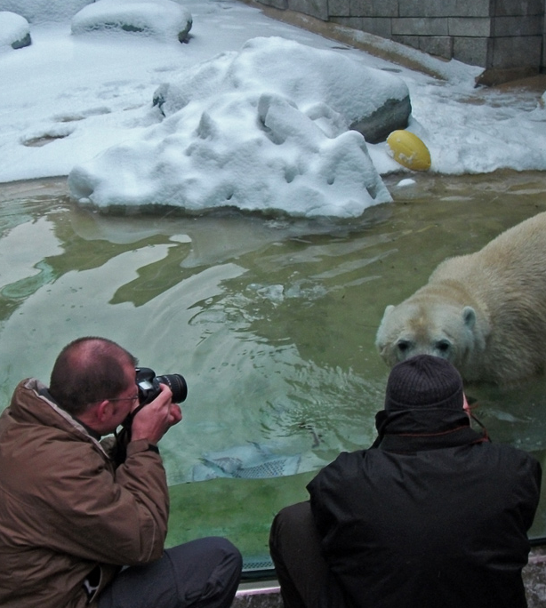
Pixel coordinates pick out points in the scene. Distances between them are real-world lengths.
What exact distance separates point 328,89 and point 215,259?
117 inches

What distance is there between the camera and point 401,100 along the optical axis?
713 centimetres

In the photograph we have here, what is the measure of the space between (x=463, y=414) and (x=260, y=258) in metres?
3.20

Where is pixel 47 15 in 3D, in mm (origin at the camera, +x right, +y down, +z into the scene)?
(-3732, -4778, 11989)

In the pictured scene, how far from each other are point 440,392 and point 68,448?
780 mm

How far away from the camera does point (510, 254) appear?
330cm

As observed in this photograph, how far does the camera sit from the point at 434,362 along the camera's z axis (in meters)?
1.62

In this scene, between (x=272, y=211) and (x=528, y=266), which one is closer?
(x=528, y=266)

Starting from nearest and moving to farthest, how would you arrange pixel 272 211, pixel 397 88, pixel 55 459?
pixel 55 459 → pixel 272 211 → pixel 397 88

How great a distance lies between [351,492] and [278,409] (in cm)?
167

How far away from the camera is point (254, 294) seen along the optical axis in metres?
4.16

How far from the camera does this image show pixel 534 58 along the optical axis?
9.35m

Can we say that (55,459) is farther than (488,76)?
No

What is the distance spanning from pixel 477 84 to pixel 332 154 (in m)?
4.52

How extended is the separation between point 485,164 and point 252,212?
7.74 ft

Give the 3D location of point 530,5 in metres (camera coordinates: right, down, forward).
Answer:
(3.21, -3.72, 9.10)

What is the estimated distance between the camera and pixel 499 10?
9.15 metres

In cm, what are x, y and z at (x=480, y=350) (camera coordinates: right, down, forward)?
(87, 20, 307)

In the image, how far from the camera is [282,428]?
303 centimetres

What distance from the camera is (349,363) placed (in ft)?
11.4

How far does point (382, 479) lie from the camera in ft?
4.89

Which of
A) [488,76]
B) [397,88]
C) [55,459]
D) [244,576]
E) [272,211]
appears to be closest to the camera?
[55,459]

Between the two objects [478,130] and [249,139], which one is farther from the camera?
[478,130]
